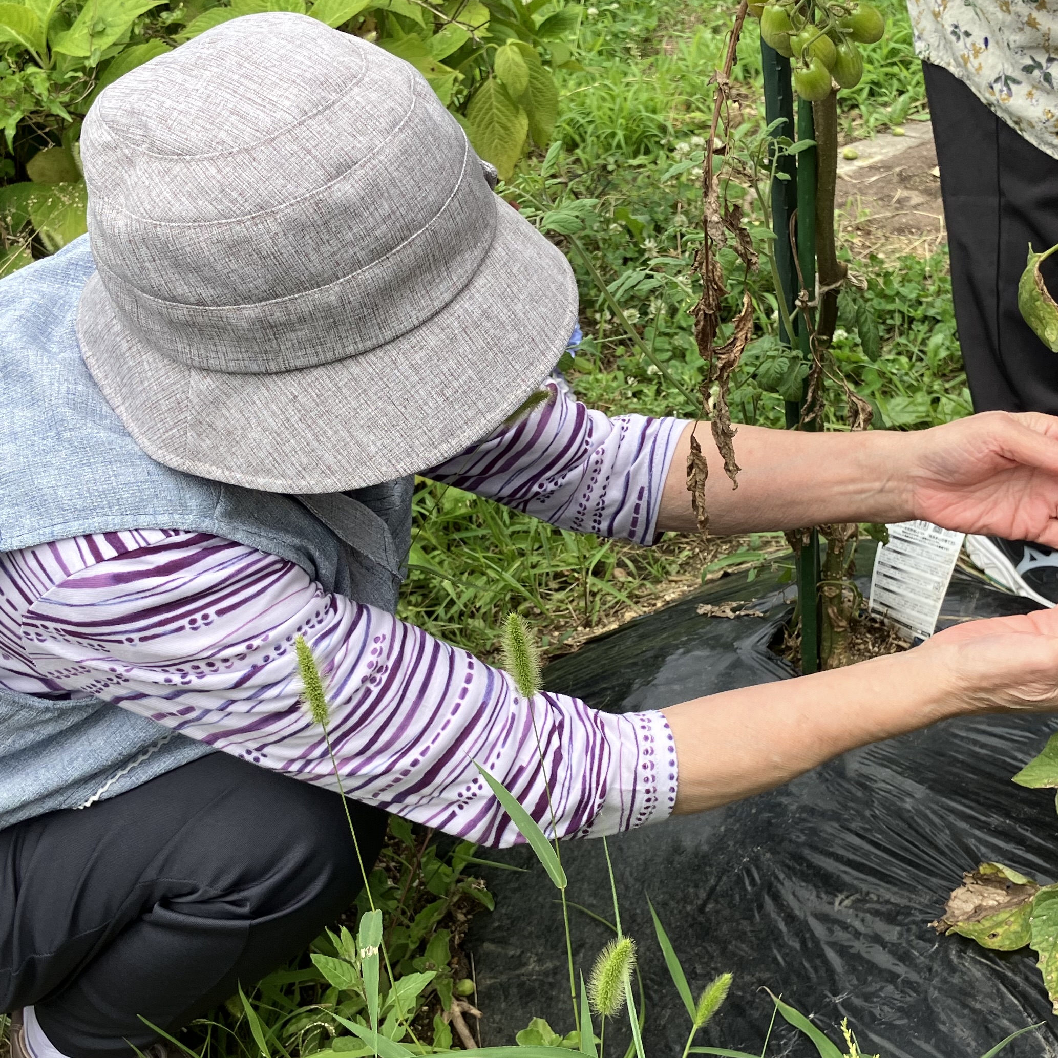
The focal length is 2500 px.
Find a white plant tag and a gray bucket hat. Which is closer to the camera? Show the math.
White plant tag: at (914, 576), depth ≈ 189.9 cm
Gray bucket hat: at (305, 265), depth ≈ 134.4 cm
Depths: 134.4 < 189.9
Closer: gray bucket hat
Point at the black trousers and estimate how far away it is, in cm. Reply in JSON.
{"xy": [134, 909], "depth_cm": 158.8}
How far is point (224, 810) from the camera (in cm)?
157.3
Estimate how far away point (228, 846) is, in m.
1.565
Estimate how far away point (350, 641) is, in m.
1.466
